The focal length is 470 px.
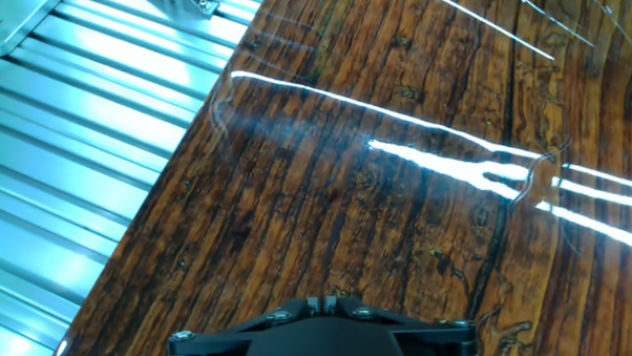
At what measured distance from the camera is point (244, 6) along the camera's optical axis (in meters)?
0.604

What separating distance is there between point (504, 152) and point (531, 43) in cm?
16.9

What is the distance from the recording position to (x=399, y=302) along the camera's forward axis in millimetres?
428

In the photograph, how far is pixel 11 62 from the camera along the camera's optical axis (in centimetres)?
55.9

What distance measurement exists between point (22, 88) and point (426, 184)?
0.458m

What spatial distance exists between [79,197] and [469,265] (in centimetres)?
38.5

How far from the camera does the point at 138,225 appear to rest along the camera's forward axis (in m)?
0.462

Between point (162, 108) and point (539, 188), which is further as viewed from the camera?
point (162, 108)

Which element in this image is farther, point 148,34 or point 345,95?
point 148,34

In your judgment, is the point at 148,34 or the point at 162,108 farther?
the point at 148,34

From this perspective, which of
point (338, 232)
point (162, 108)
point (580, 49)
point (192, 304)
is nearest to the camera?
point (192, 304)

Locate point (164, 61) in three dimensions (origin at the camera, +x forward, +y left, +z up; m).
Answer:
(0.560, 0.176, 0.135)

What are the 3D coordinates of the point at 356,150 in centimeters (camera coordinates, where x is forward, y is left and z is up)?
(50.4, -4.3, 2.9)

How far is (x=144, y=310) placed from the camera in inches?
16.67

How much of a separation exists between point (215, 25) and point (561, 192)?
0.438m

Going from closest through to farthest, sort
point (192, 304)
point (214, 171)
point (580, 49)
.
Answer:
point (192, 304), point (214, 171), point (580, 49)

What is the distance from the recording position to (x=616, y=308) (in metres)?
0.427

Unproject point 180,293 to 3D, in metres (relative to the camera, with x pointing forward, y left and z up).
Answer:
(0.431, 0.123, -0.104)

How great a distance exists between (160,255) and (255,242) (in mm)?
89

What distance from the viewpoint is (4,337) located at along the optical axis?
41.2 centimetres

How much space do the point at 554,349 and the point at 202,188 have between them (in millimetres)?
360

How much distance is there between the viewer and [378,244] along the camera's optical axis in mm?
454

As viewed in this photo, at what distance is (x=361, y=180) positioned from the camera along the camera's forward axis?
0.487 metres
